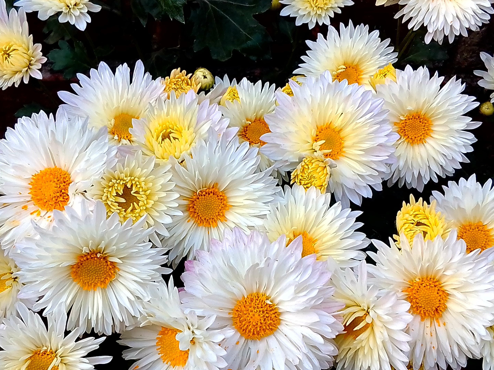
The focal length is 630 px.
What's the distance between the white daisy-like bloom at column 266, row 305 and the yellow pollen disc at column 256, row 316? 0.5 centimeters.
the depth at the yellow pollen disc at column 256, row 316? 22.9 centimeters.
So how far away from us is the green leaf at column 70, row 59 in this picture? 32.2 centimeters.
From the camera, how far is the spot at column 69, row 271? 22.9 centimeters.
Pick the nearer of the spot at column 316, row 211 and the spot at column 73, row 52. The spot at column 316, row 211.
Camera distance of the white daisy-like bloom at column 266, row 305? 23.0 centimeters.
what is distance of the spot at column 162, row 122 to the camera 25.0 centimeters.
Distance from the green leaf at column 70, row 59 to the spot at column 73, row 52? 0.5 centimeters.
